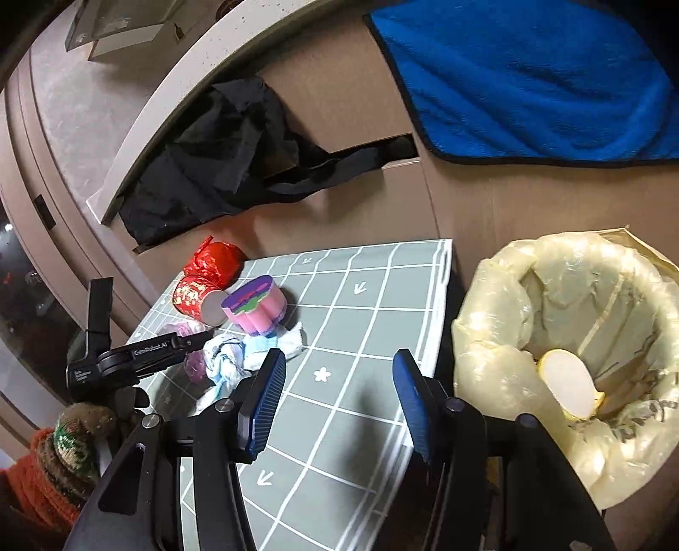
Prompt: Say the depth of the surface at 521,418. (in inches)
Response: 2.5

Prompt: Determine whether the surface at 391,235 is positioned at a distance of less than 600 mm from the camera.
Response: yes

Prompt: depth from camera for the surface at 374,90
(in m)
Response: 0.191

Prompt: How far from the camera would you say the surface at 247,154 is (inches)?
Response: 10.2

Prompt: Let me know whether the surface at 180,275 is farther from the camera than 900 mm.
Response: no

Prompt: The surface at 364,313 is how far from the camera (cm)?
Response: 24.2

